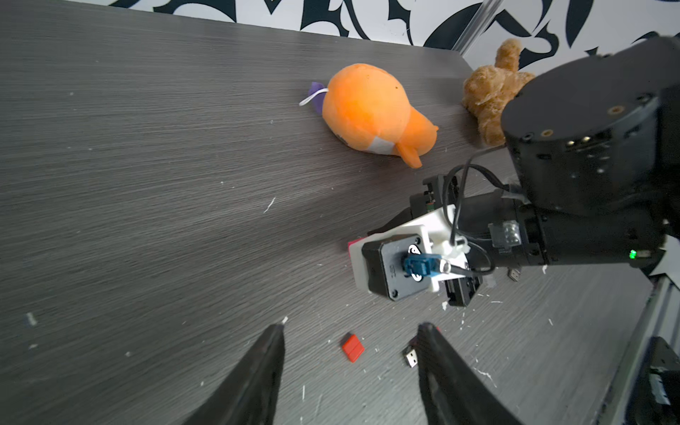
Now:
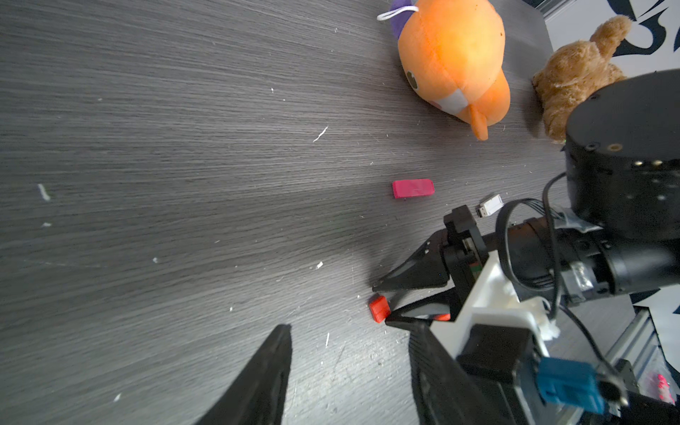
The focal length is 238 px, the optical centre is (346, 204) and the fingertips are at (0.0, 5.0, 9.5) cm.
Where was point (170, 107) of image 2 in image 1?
[135, 221]
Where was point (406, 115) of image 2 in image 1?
[347, 167]
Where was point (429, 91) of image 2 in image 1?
[356, 144]
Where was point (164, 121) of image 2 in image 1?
[131, 233]
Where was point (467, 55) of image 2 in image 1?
[371, 111]
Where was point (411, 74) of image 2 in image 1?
[339, 136]
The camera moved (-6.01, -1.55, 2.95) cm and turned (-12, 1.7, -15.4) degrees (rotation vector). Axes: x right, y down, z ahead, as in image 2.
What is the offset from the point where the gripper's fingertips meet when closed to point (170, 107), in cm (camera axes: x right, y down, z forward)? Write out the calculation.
Match in image 1: (135, 221)
Lens distortion: small
Corrected for the turn = (135, 221) rotated by (12, -1.7, 15.4) degrees = (125, 110)
Shift in x = 125 − 170 = -45 px
Pixels from centre = 125 − 346 = -221 px
Depth = (focal length × move right − pixels from centre × move ahead) ÷ shift = (238 × (-6.01) − (-221) × 2.95) ÷ (-45) = (-1430.38 − (-651.95)) ÷ (-45) = -778.43 ÷ (-45) = 17.3 cm
Right of the camera ≈ -12.9 cm
Down from the camera ≈ -6.6 cm
From the fingertips = (right, down, depth) − fingertips = (-12.9, -6.6, 17.3) − (0.0, 5.0, 9.5) = (-12.9, -11.6, 7.8) cm
Is that point where the fingertips would close? no
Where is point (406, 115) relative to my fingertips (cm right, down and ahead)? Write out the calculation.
Match in image 1: (347, 167)
Lens distortion: small
Corrected for the turn = (347, 167) rotated by (12, -1.7, 15.4) degrees = (357, 115)
Shift in x = 357 − 406 = -49 px
Pixels from centre = 357 − 346 = 11 px
Depth = (focal length × move right − pixels from centre × move ahead) ÷ shift = (238 × (-6.01) − 11 × 2.95) ÷ (-49) = (-1430.38 − 32.45) ÷ (-49) = -1462.83 ÷ (-49) = 29.9 cm
Right of the camera ≈ 7.5 cm
Down from the camera ≈ -10.4 cm
From the fingertips = (right, down, depth) − fingertips = (7.5, -10.4, 29.9) − (0.0, 5.0, 9.5) = (7.5, -15.4, 20.4) cm
Is that point where the fingertips would close? no
